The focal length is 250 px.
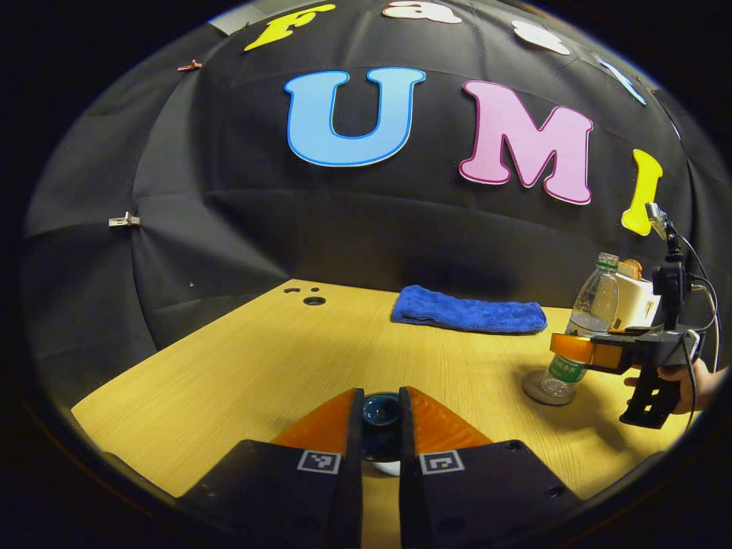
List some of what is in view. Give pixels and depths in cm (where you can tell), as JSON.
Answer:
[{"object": "wooden table", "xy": [255, 366], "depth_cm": 32.2}, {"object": "bottle", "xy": [592, 301]}, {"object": "coaster", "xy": [545, 390], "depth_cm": 23.6}, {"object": "dark blue teacup lid", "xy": [380, 412]}, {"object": "blue towel", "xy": [467, 313], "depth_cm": 50.3}]

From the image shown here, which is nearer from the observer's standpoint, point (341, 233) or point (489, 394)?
point (489, 394)

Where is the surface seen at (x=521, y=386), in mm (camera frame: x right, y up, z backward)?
(224, -184, -267)

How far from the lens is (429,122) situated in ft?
1.381

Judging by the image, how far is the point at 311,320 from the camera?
1.622ft

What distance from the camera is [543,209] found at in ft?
1.435

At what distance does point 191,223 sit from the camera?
57.9 centimetres

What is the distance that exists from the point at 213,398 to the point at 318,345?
0.209 meters

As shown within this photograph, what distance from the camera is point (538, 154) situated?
37.6 cm

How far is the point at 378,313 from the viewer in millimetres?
546

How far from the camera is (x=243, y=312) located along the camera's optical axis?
20.29 inches

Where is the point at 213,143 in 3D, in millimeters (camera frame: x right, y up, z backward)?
(-454, 441, -517)

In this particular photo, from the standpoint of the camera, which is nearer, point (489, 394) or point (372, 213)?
point (489, 394)

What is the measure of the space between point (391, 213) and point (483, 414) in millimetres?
481

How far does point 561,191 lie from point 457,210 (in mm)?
273

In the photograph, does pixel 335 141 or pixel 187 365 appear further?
pixel 335 141

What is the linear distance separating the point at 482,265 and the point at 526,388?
361mm

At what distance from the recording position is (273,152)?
0.516 m
